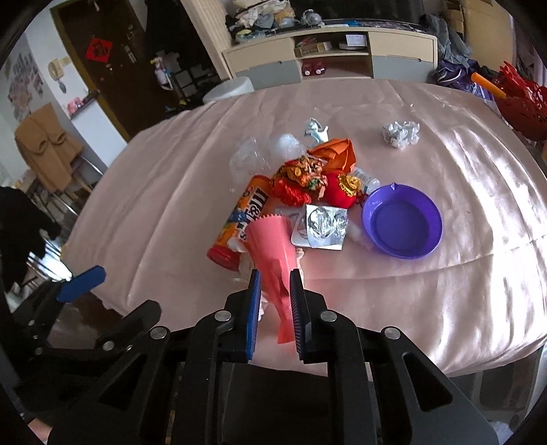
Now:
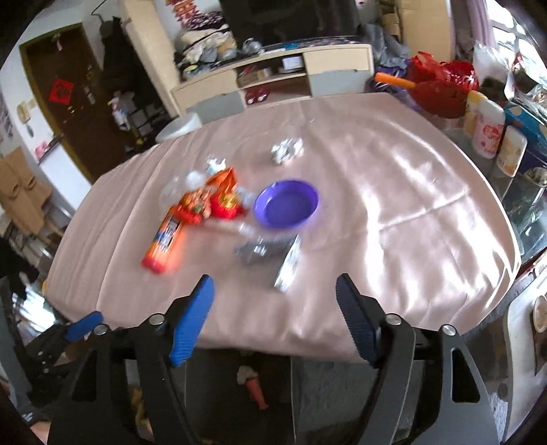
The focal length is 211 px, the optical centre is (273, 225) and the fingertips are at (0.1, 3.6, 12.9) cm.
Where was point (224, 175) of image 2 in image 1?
[340, 146]
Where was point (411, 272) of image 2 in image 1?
[519, 304]
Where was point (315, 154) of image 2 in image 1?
[430, 145]
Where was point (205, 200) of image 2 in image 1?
[318, 175]
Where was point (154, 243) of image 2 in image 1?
[231, 224]
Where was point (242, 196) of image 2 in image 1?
[364, 180]
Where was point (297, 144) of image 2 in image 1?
[415, 128]
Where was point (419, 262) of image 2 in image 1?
[524, 294]
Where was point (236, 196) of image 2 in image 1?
[357, 178]
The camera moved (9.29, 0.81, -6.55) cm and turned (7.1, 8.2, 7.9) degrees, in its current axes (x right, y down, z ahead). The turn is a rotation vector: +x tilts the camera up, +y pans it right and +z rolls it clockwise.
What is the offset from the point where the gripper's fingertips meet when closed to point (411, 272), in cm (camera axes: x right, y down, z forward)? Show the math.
Same point in image 1: (519, 304)
Lens distortion: too large to triangulate
Depth by eye: about 16.3 cm
Right of the camera: about 13.0 cm
Down from the camera: about 4.4 cm
From the fingertips = (right, down, depth) - fingertips = (13.0, 4.4, 16.3) - (0.1, 3.6, 12.9) = (12.9, 0.8, 3.4) cm
Would the fingertips close on that exact spot? no
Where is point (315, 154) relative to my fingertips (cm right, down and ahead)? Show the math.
Same point in image 1: (430, 145)
Lens distortion: too large to triangulate
Depth by eye: about 30.8 cm
Right of the camera: about 6.6 cm
Down from the camera: about -10.9 cm
From the fingertips = (right, down, depth) - fingertips = (6.6, -10.9, 30.8) - (0.1, 3.6, 12.9) = (6.5, -14.5, 17.9) cm
Would the fingertips close on that exact spot? no
